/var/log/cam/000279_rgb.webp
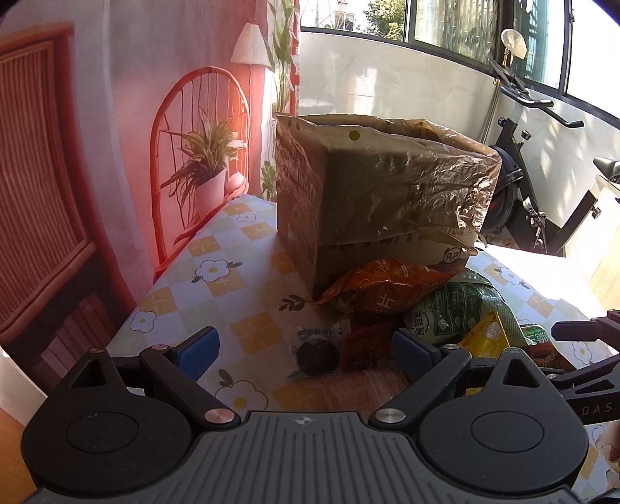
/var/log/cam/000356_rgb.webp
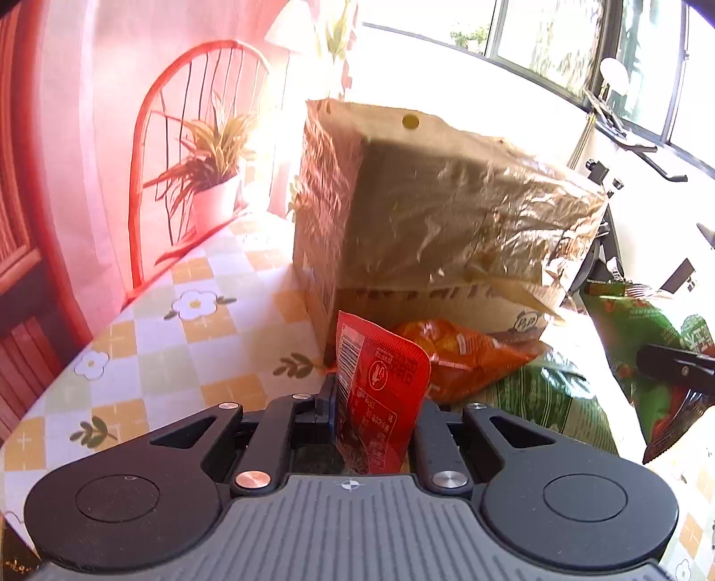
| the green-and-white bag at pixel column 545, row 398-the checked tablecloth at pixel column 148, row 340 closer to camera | The green-and-white bag. |
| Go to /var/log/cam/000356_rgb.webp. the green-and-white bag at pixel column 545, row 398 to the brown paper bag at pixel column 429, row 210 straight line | 0.158 metres. |
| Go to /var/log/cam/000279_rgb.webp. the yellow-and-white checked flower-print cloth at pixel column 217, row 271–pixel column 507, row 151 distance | 1.480 metres. |
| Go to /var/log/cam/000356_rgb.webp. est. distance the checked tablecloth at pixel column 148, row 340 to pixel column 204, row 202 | 0.283 metres. |
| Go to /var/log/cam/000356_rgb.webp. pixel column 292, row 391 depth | 0.291 metres. |
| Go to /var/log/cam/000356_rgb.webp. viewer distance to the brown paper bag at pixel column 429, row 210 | 0.229 metres. |
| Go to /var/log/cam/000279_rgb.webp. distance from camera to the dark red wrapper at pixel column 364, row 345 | 0.294 metres. |
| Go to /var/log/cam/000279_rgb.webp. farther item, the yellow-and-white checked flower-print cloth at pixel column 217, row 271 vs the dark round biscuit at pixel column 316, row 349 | The yellow-and-white checked flower-print cloth. |
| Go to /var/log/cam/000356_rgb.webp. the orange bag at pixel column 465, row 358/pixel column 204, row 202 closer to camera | The orange bag at pixel column 465, row 358. |
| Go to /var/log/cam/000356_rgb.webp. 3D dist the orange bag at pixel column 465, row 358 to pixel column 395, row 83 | 1.234 metres. |
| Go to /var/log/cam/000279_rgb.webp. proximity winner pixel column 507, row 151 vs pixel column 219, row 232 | Pixel column 219, row 232. |
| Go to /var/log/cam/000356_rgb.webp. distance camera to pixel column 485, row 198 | 0.232 metres. |
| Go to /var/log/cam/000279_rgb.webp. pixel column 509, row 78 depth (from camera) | 0.963 metres. |
